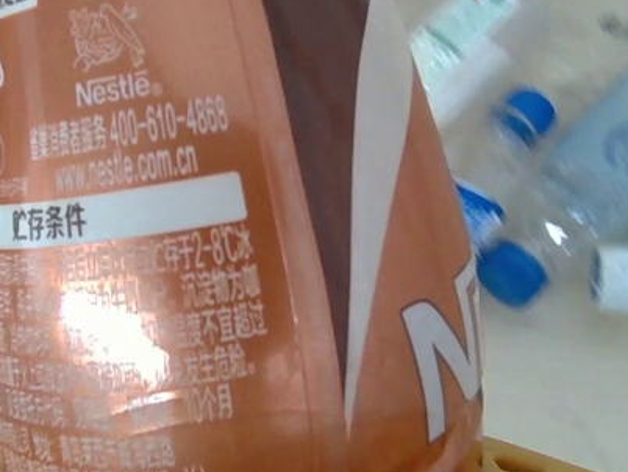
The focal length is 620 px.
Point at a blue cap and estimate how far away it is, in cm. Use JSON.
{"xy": [510, 271], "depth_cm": 29.0}
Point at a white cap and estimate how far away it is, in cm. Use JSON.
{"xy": [624, 271], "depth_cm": 27.0}
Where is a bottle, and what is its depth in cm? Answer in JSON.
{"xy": [221, 278], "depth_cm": 5.7}
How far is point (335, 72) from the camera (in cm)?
6.2
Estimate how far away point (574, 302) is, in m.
0.32
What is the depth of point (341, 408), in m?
0.06
